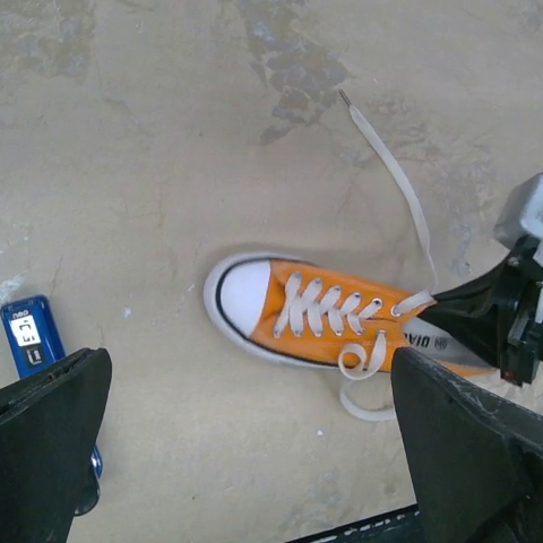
Compute the distance from the fingertips to the orange sneaker located at (311,317). Measure in inches. No need to be exact.
=> 11
